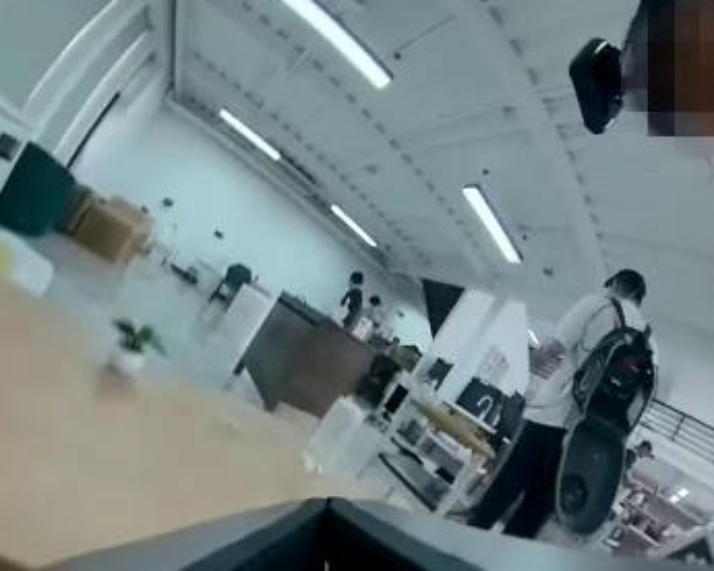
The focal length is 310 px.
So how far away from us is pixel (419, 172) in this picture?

Approximately 399cm

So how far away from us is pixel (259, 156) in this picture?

Approximately 482cm

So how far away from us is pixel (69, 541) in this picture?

Approximately 14cm

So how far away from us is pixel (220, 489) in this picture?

Approximately 34cm

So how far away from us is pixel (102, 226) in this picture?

Approximately 296cm

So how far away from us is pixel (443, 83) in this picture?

Approximately 253cm

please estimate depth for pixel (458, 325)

Approximately 543cm

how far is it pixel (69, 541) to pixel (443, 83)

Approximately 324cm

